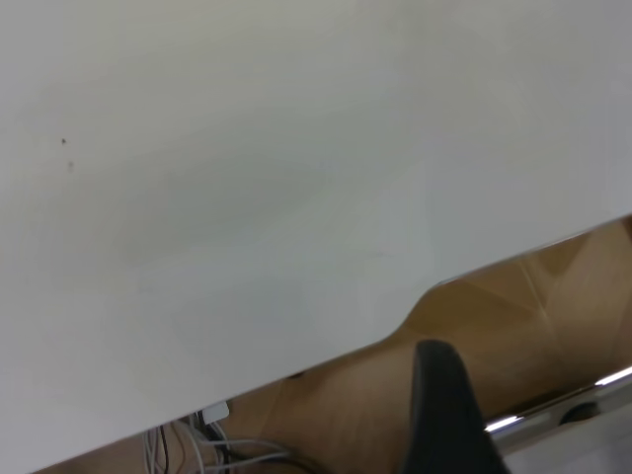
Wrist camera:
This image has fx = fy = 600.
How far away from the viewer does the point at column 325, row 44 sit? 19.9 in
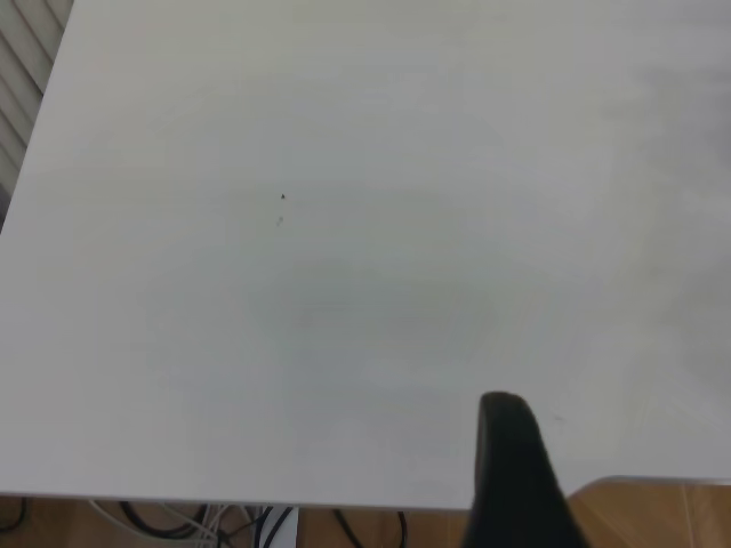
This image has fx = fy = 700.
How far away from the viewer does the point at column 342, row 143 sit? 22.7 in
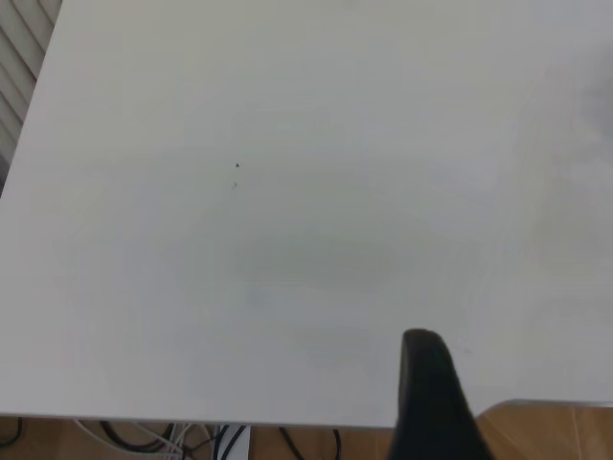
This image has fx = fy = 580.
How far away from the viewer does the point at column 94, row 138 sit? 22.6 in
